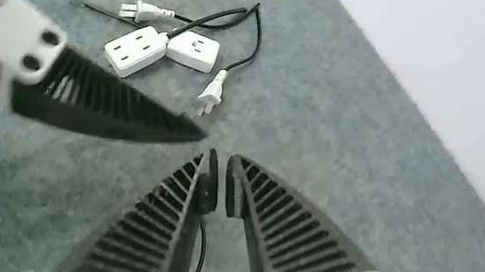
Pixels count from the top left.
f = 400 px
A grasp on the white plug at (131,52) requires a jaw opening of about 3 cm.
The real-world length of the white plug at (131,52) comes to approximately 6 cm.
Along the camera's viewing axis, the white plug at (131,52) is 35 cm out.
